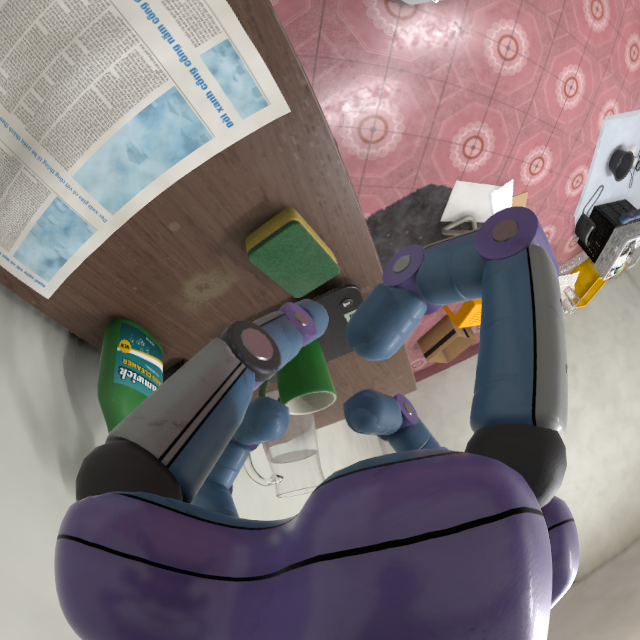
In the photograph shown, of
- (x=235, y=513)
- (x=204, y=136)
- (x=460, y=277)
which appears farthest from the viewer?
(x=204, y=136)

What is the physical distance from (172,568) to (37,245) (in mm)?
368

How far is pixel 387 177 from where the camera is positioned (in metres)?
1.185

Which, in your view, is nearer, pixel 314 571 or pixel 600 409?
pixel 314 571

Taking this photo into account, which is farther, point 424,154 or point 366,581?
point 424,154

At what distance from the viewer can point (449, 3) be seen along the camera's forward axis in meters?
0.603

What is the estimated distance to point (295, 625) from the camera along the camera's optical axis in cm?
2.2

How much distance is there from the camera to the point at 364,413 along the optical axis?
0.447 ft

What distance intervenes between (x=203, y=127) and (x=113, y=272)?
0.194 metres

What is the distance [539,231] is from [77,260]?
388mm

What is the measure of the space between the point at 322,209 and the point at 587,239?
2544 millimetres

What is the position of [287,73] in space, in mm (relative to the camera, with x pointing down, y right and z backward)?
(-198, -26, -197)

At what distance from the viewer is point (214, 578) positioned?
0.111 ft

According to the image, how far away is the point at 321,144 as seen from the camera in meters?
0.258

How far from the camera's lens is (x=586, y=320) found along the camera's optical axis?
8.019ft

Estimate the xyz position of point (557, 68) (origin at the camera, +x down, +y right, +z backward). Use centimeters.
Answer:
(-113.9, 107.5, -78.9)

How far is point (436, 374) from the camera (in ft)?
9.393

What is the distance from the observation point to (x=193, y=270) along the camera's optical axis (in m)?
0.336

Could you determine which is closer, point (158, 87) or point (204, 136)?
point (158, 87)

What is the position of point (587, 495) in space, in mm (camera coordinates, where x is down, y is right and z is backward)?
(1537, 2343, -1716)

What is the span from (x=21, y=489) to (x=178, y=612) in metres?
0.369

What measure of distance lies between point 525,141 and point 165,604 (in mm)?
1750

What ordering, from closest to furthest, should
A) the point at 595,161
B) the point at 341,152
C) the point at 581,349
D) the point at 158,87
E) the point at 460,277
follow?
1. the point at 460,277
2. the point at 158,87
3. the point at 341,152
4. the point at 595,161
5. the point at 581,349
